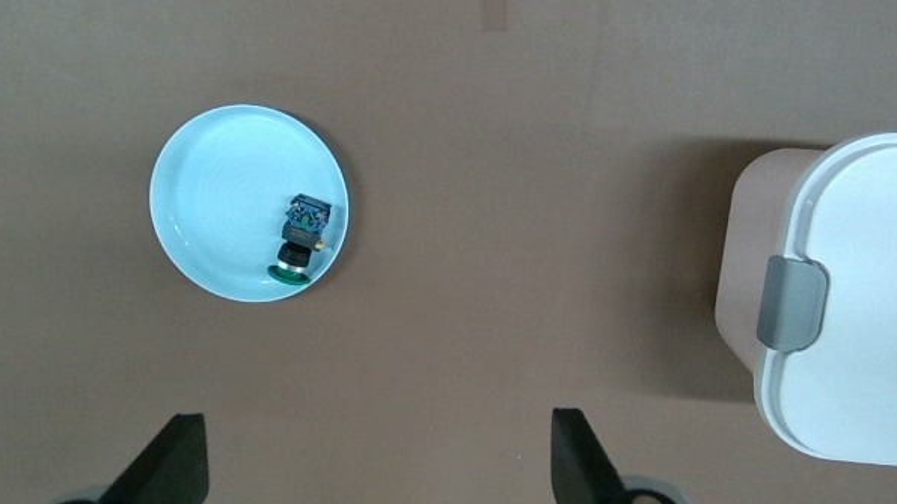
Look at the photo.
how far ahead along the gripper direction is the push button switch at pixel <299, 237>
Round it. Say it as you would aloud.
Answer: thirty-six centimetres
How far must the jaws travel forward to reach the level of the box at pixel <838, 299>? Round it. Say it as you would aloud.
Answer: twenty-three centimetres
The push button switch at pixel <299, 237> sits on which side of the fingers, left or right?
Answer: left
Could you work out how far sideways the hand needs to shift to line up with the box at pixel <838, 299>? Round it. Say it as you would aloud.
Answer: twenty-nine centimetres right
